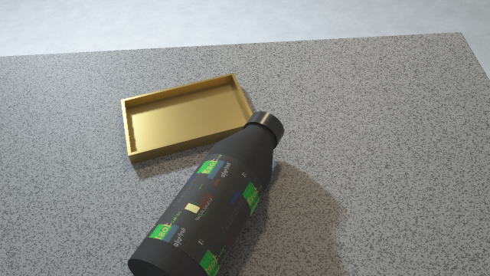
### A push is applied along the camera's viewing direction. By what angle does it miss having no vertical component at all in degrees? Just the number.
45

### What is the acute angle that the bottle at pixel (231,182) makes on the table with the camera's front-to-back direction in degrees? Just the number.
32

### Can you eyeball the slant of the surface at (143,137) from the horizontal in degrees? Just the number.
0

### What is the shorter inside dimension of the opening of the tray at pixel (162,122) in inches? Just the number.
2.8

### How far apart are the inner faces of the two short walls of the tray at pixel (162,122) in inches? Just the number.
4.1

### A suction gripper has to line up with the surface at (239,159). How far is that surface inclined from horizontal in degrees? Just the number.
19

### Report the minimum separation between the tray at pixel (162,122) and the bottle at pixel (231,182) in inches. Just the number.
0.6

